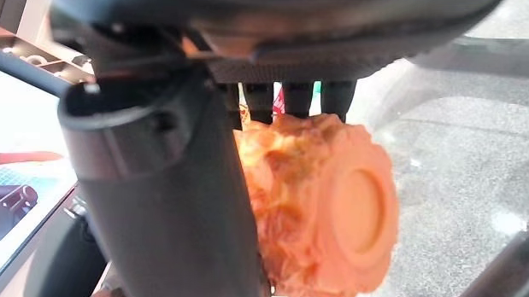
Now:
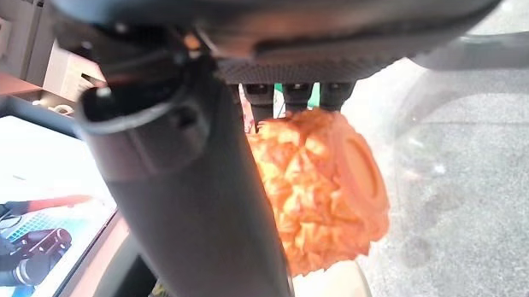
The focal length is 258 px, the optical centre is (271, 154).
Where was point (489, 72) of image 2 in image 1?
[471, 75]
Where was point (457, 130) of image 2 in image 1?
[432, 129]
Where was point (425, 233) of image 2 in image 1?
hidden
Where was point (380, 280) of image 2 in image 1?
hidden
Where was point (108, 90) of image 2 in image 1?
on the gripper
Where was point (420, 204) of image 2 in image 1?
hidden
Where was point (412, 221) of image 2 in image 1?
hidden
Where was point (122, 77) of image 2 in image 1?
on the gripper
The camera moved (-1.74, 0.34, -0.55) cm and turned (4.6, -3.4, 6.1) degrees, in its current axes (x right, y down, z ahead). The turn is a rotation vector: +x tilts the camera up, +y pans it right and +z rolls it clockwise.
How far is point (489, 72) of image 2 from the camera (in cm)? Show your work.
Match in image 1: (471, 75)
Lens distortion: small
Corrected for the turn = (471, 75) rotated by (-4.6, 3.4, -6.1) degrees = (482, 72)
Shift in x = 482 − 489 = -7 px, too small to triangulate
Depth ≈ 51.4 cm
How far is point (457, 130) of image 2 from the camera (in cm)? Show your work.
Match in image 1: (432, 129)
Lens distortion: small
Corrected for the turn = (432, 129) rotated by (-4.6, 3.4, -6.1) degrees = (450, 131)
Shift in x = 450 − 457 = -7 px, too small to triangulate
Depth ≈ 52.7 cm
